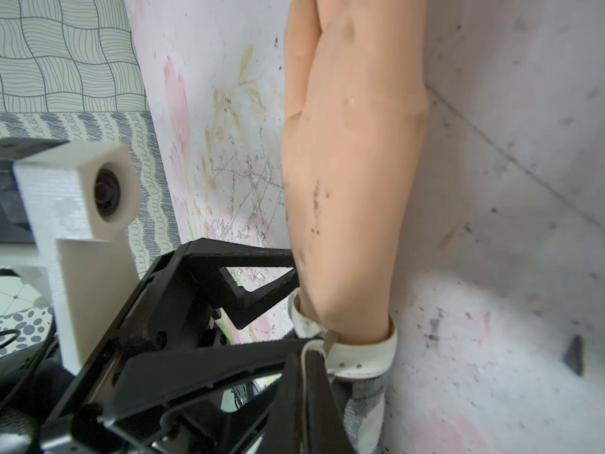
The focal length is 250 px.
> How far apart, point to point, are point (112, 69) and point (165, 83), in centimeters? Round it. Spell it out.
twenty-six centimetres
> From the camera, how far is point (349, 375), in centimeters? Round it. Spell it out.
eleven centimetres
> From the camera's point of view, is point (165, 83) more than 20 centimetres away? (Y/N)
Y
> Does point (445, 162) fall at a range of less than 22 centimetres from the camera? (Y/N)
Y
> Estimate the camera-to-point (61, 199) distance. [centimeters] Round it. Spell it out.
eight centimetres
